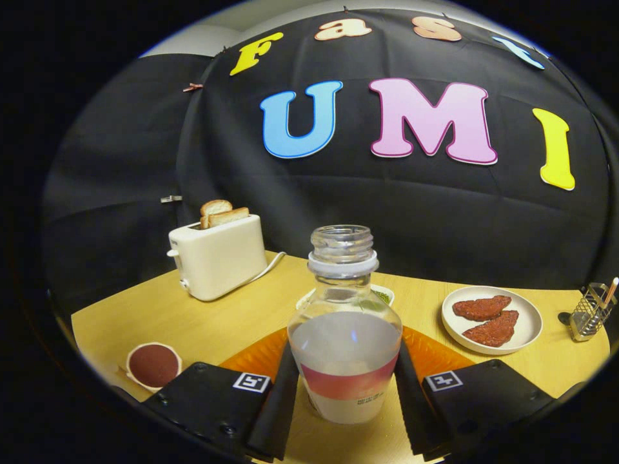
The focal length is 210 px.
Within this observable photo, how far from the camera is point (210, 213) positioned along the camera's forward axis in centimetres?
45.7

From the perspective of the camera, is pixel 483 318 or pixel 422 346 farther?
pixel 483 318

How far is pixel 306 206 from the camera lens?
2.144 feet

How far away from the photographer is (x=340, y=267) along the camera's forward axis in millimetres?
90

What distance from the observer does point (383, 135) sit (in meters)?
0.485

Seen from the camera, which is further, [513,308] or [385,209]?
[385,209]

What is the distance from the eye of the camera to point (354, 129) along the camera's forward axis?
20.47 inches

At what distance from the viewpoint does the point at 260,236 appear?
1.671 feet

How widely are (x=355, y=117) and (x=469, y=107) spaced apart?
0.331 meters

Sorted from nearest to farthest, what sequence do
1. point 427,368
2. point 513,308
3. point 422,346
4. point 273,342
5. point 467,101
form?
point 427,368 < point 422,346 < point 273,342 < point 513,308 < point 467,101

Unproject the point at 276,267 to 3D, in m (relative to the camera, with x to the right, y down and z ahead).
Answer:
(-0.093, 0.110, 0.578)

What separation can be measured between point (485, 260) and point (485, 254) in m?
0.022

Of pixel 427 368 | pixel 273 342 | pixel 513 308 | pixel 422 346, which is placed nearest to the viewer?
pixel 427 368

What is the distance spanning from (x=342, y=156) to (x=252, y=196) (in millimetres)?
374

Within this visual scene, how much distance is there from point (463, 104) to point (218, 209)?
27.74 inches

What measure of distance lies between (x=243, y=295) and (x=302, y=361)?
37.9 cm

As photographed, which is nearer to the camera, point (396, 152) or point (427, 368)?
point (427, 368)

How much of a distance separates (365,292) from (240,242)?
1.309 feet

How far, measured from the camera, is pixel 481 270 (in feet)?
1.397

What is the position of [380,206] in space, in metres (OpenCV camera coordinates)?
(0.188, -0.080, 0.539)

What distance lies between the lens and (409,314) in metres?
0.294

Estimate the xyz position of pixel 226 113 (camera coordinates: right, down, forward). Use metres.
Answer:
(-0.406, -0.605, 0.758)

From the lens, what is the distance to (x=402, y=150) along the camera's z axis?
18.56 inches
